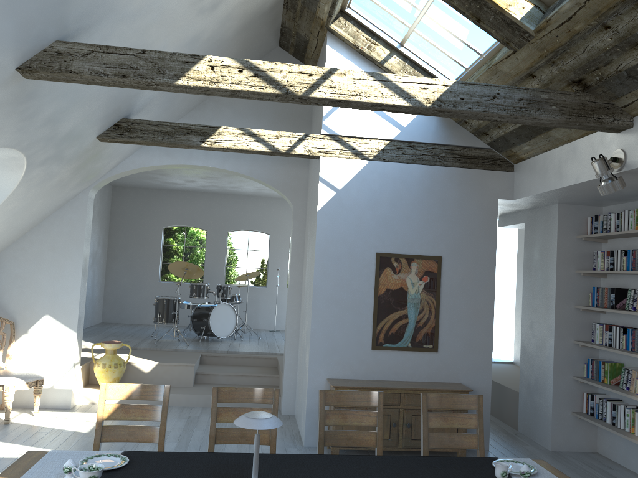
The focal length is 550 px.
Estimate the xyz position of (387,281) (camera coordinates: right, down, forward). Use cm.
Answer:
(75, 46, 600)

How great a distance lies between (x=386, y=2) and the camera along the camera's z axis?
5472mm

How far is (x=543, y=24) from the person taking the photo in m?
3.99

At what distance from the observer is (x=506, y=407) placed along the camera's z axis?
7223mm

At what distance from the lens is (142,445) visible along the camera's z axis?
555 cm

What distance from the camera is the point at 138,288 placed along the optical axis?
11.9 meters

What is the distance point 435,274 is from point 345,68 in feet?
8.13

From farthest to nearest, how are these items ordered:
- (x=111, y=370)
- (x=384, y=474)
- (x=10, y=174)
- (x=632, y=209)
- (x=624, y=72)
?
(x=111, y=370)
(x=632, y=209)
(x=10, y=174)
(x=624, y=72)
(x=384, y=474)

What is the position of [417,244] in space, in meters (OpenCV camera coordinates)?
(1.08, 0.06, 6.06)

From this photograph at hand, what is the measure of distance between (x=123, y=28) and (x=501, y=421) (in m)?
6.41

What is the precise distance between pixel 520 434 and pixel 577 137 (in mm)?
3719

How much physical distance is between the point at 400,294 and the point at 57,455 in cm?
381

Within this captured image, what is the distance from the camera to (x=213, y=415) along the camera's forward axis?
377cm

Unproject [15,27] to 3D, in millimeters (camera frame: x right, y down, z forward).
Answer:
(-1873, -1305, 3408)

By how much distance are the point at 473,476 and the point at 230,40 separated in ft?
16.0

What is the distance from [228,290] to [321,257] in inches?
183

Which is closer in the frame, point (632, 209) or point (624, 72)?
point (624, 72)

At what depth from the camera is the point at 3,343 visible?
6.52 meters

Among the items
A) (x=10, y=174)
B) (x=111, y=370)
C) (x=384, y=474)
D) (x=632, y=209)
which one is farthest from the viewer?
(x=111, y=370)

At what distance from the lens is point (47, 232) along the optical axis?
6.82 metres

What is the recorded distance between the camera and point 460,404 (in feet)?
13.2

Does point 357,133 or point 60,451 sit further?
point 357,133

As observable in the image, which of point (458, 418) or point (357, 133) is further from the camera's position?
point (357, 133)
